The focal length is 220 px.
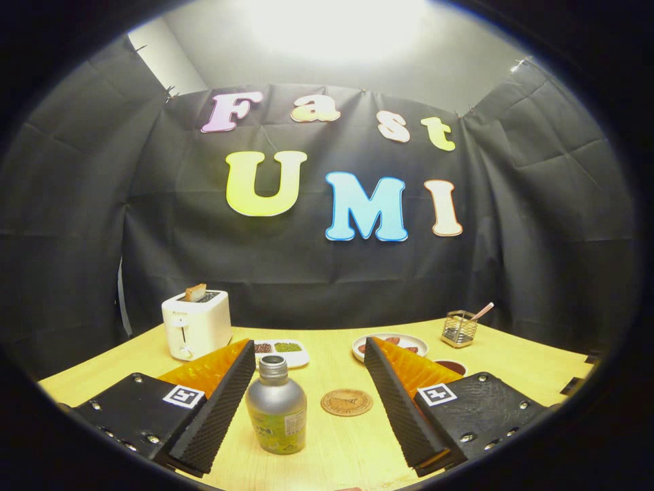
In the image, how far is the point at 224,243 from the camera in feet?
2.281

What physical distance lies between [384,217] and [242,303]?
1.988 ft

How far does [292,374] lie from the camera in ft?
1.268

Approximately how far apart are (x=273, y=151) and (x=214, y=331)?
724mm

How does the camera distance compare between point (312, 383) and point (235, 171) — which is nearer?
point (312, 383)

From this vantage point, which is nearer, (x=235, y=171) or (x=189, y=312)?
(x=189, y=312)

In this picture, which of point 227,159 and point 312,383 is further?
point 227,159

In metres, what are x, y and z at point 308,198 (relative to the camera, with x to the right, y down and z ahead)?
(-0.061, -0.190, 0.763)

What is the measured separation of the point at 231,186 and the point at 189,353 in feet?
2.067

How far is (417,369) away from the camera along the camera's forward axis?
0.093m

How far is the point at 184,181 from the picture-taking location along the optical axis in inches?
27.34

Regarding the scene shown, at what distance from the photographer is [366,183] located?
2.649 ft

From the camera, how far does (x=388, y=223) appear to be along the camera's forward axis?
2.616 feet

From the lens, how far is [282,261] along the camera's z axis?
71.9 centimetres

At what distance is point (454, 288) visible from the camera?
2.671ft

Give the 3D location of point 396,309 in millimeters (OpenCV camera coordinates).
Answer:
(259, 263, 760)

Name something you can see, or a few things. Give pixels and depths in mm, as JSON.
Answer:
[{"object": "flat coaster", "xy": [347, 401], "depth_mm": 282}]

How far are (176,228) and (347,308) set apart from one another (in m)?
0.691
